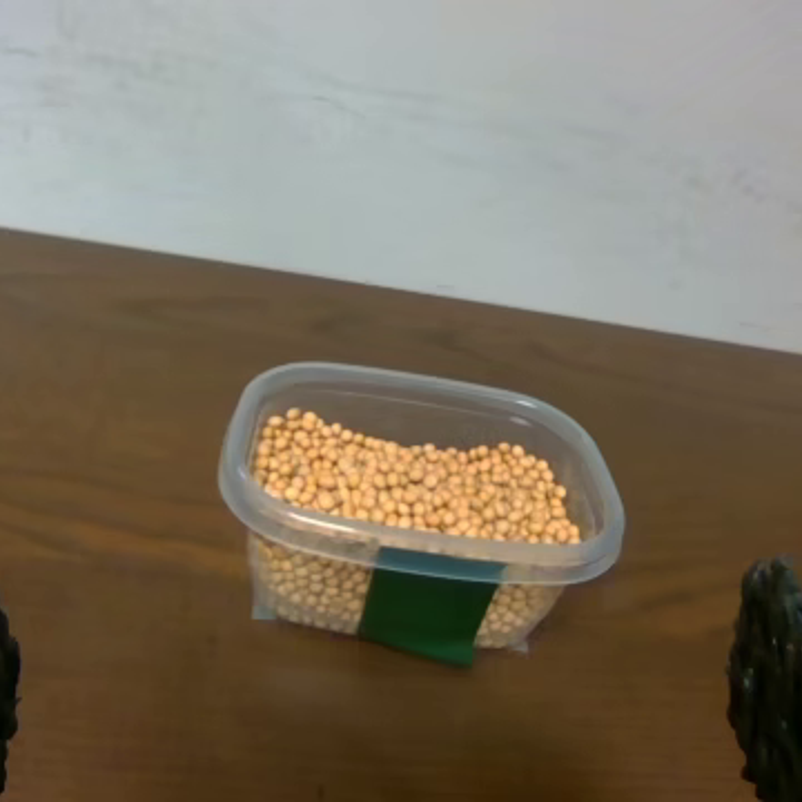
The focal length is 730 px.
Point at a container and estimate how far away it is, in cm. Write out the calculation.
Pixel: (313, 549)
Opposite edges: (219, 483), (621, 533)
Size in pixels = √((621 - 219)² + (533 - 483)²) = 405 px
True size ≈ 15.3 cm
Depth = focal length · true size / size in pixels = 730 · 15.3 / 405 = 27.6 cm
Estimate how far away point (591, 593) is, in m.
0.345
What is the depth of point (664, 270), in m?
0.623
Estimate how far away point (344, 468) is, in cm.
30.9
